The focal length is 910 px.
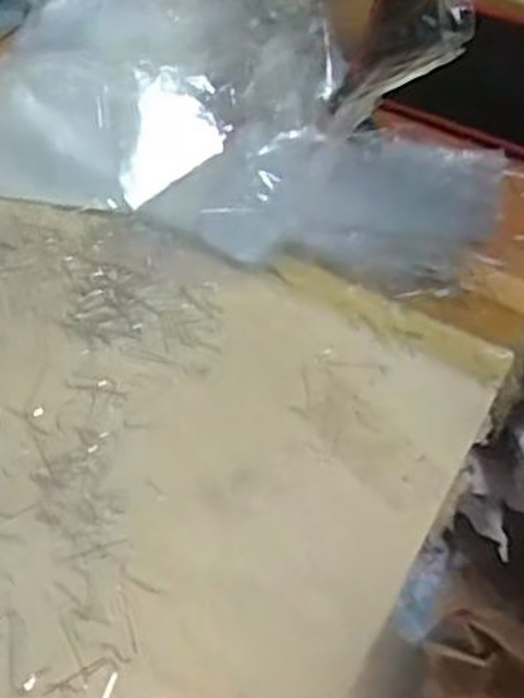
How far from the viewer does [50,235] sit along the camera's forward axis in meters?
0.532

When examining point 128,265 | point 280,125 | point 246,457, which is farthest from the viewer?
point 280,125

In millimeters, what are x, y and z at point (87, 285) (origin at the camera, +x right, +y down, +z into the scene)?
(-99, -36, 516)

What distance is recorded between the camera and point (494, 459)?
67.7 cm

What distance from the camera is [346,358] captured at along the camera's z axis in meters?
0.495

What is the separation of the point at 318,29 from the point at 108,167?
170 millimetres

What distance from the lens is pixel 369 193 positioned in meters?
0.551

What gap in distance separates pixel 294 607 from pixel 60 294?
21.6 cm

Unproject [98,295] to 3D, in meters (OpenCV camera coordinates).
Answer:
(-0.093, -0.030, 0.512)

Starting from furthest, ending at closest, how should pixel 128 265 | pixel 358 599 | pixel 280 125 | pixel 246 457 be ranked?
pixel 280 125 > pixel 128 265 > pixel 246 457 > pixel 358 599

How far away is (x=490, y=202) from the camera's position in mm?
544

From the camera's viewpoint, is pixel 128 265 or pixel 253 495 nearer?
pixel 253 495

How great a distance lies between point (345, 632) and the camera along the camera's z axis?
0.405m

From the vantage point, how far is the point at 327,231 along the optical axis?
1.775 feet

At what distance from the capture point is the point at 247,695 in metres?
0.396

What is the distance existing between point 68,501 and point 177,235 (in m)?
0.175

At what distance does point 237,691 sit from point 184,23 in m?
0.410

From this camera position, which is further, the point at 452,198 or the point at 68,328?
the point at 452,198

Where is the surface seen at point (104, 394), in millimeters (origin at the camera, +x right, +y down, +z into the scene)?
(-82, 23, 474)

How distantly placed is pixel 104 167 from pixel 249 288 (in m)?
0.124

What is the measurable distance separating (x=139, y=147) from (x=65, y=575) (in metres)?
0.267

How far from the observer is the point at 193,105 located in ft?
1.852

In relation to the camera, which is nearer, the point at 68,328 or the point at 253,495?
the point at 253,495
